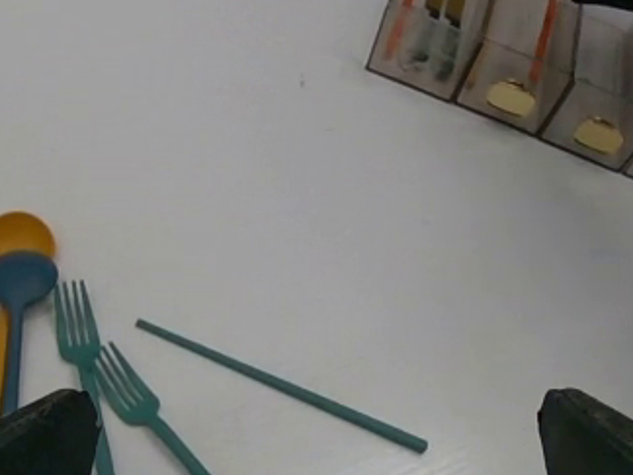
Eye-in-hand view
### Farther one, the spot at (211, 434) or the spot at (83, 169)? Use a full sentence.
Of the spot at (211, 434) and the spot at (83, 169), the one farther from the camera is the spot at (83, 169).

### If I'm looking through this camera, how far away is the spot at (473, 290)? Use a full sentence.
The distance from the camera to the spot at (473, 290) is 53.4 centimeters.

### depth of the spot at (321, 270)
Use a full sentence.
The z-distance from the camera to the spot at (321, 270) is 51.3 centimeters.

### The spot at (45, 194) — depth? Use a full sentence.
The spot at (45, 194) appears at a camera distance of 50.0 centimeters.

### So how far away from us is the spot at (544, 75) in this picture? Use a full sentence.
In this image, the depth of the spot at (544, 75) is roughly 61.3 centimeters.

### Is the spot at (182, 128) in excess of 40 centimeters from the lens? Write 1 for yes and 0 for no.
1

